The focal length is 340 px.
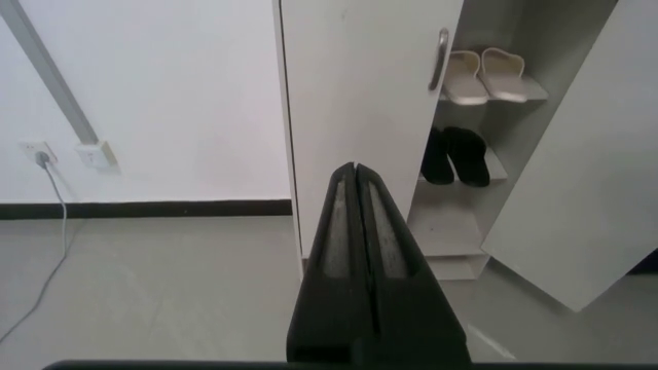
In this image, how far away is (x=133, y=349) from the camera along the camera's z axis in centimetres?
81.4

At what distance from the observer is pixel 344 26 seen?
441 mm

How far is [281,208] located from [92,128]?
54.5cm

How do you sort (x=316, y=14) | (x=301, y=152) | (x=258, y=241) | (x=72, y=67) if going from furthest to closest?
(x=258, y=241) > (x=72, y=67) > (x=301, y=152) > (x=316, y=14)

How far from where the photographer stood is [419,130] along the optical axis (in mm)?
566

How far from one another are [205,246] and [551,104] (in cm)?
92.7

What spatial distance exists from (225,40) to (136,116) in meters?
0.318

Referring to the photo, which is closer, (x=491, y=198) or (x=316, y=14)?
(x=316, y=14)

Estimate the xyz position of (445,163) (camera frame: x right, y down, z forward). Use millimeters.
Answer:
(270, -57, 766)

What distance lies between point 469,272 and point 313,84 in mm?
732

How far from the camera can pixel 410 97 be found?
1.708 ft

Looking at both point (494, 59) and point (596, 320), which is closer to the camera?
point (494, 59)

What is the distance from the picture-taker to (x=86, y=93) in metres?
0.792

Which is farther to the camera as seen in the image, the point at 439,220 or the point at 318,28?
the point at 439,220

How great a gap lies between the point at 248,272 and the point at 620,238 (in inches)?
33.12

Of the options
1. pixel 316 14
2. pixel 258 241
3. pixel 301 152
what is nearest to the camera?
pixel 316 14

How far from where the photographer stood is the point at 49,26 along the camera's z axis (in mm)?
692

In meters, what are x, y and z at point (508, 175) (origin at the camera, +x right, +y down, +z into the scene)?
(0.402, -0.031, 0.742)

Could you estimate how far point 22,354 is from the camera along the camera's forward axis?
0.815 m

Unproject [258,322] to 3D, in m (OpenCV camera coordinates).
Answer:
(-0.175, 0.341, 0.861)

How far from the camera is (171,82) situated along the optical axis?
30.71 inches

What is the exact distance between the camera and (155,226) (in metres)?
1.051

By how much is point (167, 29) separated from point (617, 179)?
2.922 ft
